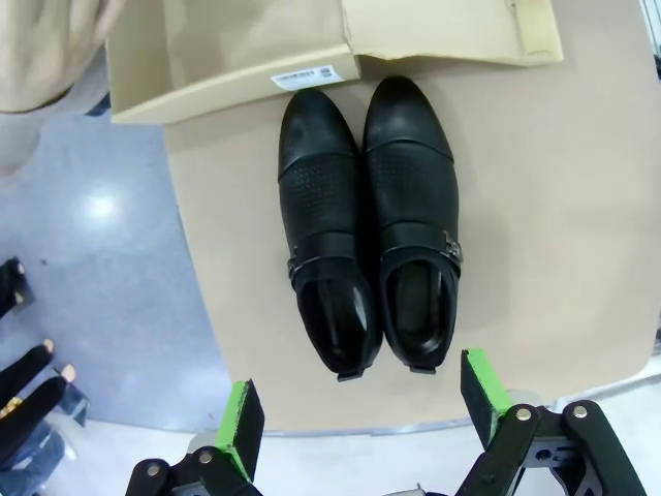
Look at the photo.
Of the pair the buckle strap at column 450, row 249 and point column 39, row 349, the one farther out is point column 39, row 349.
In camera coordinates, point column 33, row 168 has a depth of 1361 mm.
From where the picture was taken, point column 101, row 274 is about 1478 mm away.
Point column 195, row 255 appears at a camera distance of 423 mm.
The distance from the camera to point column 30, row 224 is 1460 mm.
